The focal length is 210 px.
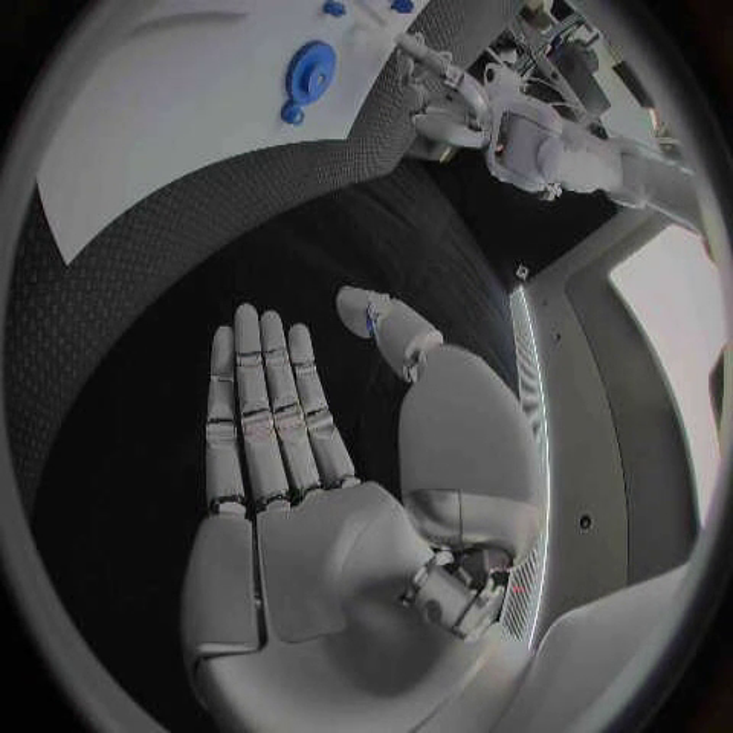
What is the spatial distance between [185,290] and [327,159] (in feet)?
0.939

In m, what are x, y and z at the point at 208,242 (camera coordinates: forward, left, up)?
(0.198, 0.193, 0.125)

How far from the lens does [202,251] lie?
198 millimetres

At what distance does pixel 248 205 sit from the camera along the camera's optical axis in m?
0.219

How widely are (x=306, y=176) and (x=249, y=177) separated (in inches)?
5.11

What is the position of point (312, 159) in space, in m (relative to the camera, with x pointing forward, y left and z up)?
(0.256, 0.077, 0.261)

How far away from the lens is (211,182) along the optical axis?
14.2cm

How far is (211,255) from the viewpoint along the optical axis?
0.220 m

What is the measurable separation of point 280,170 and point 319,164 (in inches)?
3.95

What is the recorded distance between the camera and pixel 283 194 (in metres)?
0.271

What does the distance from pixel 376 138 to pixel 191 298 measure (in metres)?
0.449

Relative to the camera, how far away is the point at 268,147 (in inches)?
6.69

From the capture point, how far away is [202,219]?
6.45 inches

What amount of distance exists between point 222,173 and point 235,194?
0.134 feet

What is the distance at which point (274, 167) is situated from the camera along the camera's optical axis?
8.07 inches

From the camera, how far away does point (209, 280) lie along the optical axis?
0.709ft

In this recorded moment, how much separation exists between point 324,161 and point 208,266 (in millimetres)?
239

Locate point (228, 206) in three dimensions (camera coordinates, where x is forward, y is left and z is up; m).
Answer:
(0.189, 0.161, 0.154)
